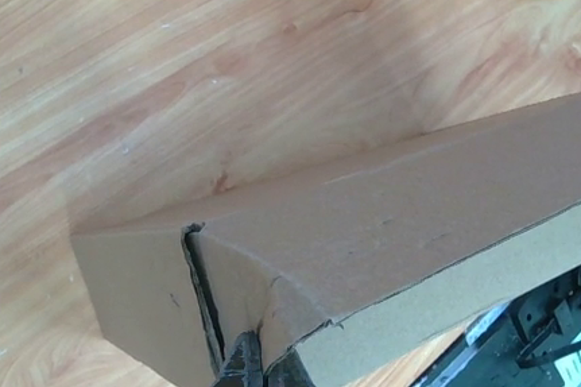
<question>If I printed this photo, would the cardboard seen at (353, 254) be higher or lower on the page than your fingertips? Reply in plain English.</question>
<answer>The cardboard seen at (353, 254) is higher in the photo.</answer>
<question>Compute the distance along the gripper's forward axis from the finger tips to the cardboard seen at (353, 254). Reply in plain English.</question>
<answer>1.3 centimeters more.</answer>
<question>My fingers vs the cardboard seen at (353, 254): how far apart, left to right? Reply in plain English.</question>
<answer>Something like 2.2 centimeters right.</answer>
